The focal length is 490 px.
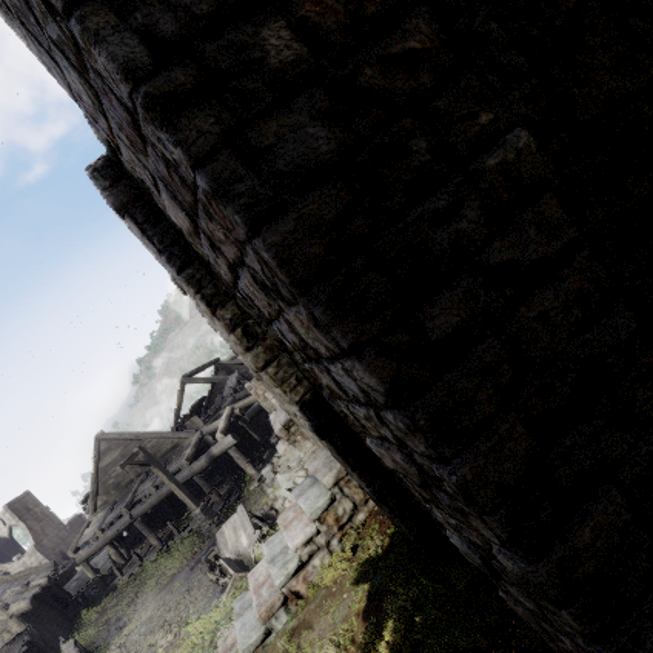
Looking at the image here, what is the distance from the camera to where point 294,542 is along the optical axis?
409 inches

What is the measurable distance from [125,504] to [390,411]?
1014 inches

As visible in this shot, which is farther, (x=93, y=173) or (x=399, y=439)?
(x=93, y=173)

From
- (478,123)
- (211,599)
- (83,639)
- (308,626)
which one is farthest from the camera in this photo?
(83,639)

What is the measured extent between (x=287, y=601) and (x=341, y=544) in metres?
1.64

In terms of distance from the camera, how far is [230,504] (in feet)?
74.0

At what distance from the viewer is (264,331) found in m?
6.96

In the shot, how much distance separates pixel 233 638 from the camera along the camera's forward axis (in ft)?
36.4

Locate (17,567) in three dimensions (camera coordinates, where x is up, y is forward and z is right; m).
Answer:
(-19.26, 39.57, -24.14)

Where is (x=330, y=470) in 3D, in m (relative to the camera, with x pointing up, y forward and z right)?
(-3.31, 10.91, 0.12)

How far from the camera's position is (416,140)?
2.28 meters

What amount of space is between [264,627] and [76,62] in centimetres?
1069

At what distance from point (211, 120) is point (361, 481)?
599 cm

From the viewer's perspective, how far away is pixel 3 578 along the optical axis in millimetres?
26455

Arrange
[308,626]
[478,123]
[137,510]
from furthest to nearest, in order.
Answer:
[137,510] > [308,626] > [478,123]

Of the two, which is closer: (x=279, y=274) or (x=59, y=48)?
(x=279, y=274)

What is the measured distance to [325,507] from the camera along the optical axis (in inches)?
418

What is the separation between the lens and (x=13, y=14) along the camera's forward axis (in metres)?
2.91

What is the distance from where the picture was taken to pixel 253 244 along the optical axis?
2198mm

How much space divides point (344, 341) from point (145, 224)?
18.0 feet

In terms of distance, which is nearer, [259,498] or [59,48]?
[59,48]

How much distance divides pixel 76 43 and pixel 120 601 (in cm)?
2564

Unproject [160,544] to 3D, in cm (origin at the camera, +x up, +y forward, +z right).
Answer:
(-1092, 2426, -811)
